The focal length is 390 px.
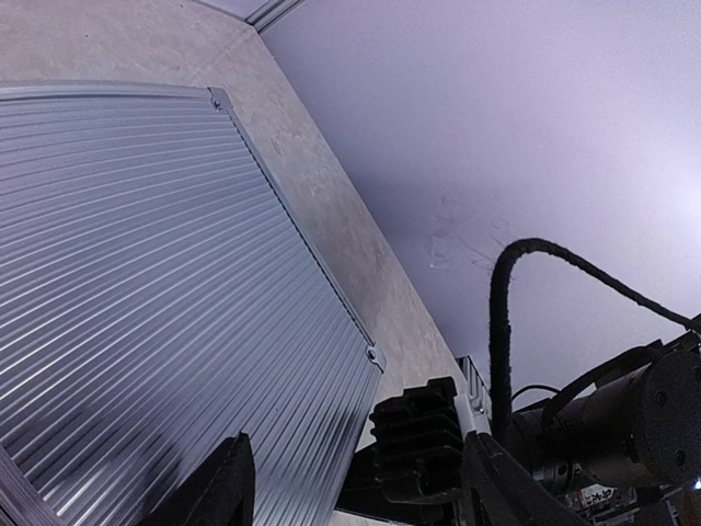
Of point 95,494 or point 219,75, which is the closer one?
point 95,494

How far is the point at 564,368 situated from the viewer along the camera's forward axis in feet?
2.178

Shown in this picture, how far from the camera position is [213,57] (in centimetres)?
36.5

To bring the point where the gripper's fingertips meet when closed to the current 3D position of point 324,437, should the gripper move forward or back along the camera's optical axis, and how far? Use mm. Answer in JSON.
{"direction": "forward", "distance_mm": 64}

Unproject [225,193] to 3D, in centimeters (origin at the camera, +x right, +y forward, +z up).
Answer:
(-6.1, 17.8, 3.4)

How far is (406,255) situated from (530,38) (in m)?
0.431

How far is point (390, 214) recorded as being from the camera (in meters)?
0.659

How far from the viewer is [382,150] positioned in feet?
2.055

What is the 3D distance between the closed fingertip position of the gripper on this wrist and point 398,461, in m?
0.015

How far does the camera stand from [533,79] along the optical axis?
522mm

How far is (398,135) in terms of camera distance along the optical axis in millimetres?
611

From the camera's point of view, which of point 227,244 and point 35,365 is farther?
point 227,244

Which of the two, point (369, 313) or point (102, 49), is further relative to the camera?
point (369, 313)

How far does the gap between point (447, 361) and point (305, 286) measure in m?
0.444

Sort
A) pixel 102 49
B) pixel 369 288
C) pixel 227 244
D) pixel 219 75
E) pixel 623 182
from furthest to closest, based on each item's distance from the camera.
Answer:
1. pixel 623 182
2. pixel 369 288
3. pixel 219 75
4. pixel 102 49
5. pixel 227 244

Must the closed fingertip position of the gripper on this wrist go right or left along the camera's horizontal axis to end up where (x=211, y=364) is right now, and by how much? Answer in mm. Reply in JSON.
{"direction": "left", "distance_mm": 51}

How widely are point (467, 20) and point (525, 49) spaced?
0.342ft

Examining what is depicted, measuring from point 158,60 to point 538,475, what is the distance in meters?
0.404

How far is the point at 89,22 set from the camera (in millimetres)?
210

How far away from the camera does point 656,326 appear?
586 millimetres

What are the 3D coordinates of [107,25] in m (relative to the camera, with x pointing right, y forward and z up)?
(-0.199, 0.229, 0.194)

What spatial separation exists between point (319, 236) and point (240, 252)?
22.8 cm

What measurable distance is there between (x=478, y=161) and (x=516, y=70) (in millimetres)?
166

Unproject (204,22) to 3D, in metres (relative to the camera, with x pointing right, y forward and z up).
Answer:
(-0.180, 0.386, 0.295)

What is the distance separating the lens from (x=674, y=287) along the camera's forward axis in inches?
21.82

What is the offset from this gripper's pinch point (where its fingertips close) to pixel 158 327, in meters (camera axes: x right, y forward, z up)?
(-0.065, 0.021, 0.030)

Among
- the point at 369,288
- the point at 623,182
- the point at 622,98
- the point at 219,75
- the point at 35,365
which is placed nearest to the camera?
the point at 35,365
